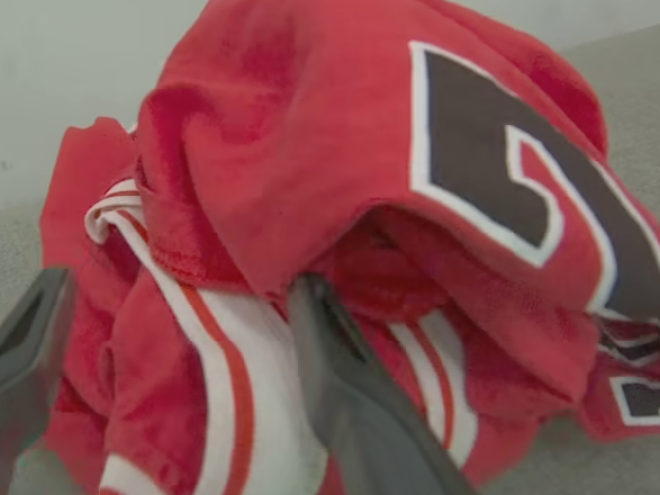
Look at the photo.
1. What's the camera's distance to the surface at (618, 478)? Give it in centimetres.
about 15.7 centimetres
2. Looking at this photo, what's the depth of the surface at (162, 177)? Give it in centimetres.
about 11.9 centimetres
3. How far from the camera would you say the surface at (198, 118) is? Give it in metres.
about 0.120 metres
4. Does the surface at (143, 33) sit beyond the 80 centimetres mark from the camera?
no
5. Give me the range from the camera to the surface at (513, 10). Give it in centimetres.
about 74.7 centimetres
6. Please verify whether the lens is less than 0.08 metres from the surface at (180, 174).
no
